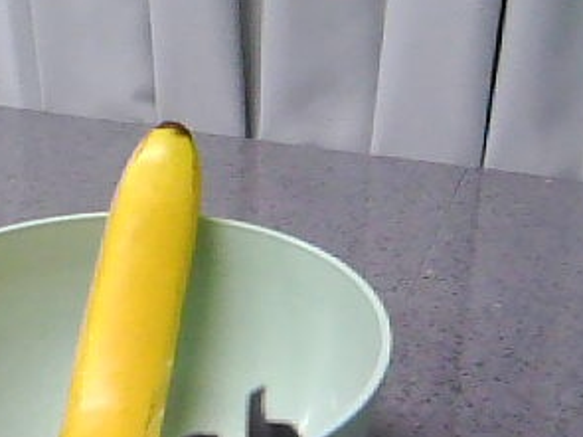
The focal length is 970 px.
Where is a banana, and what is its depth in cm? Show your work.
Location: (125, 350)
Edges: (90, 300), (181, 316)
Span in pixels = √((181 − 90)² + (316 − 300)²) = 92 px
Actual span ≈ 3.8 cm
Distance from the camera = focal length × actual span ÷ span in pixels = 970 × 3.8 ÷ 92 = 40.1 cm
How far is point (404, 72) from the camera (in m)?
0.770
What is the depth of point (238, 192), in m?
0.727
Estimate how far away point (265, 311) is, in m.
0.427
